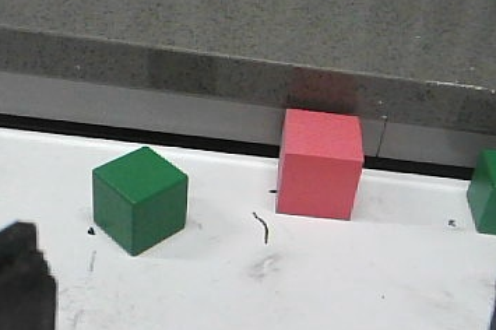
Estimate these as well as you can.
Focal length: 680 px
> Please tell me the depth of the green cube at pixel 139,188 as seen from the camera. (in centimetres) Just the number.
46.6
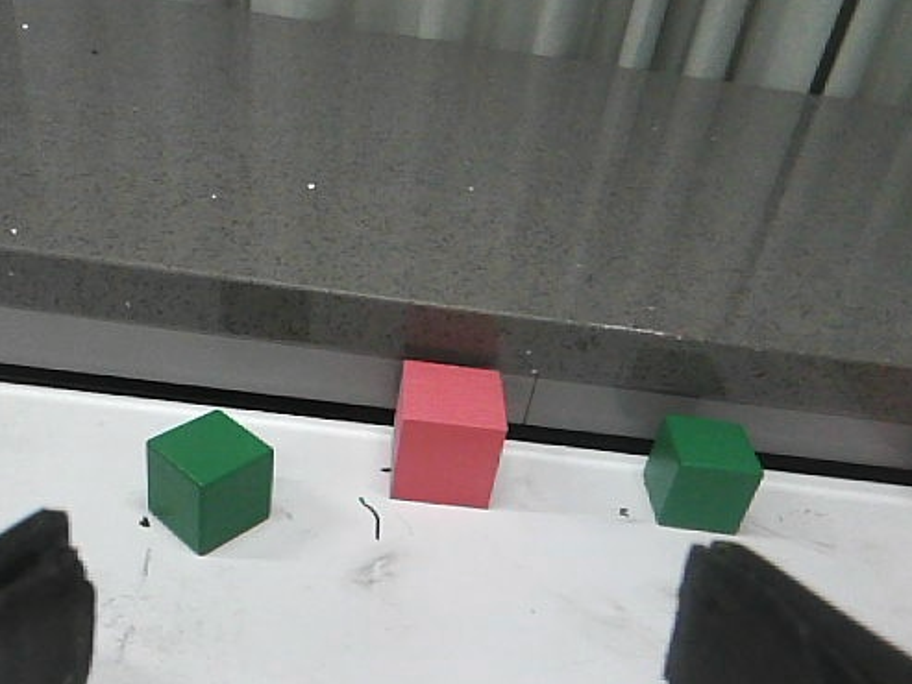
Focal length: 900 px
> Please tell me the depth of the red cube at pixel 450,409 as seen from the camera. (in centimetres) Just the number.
51.2
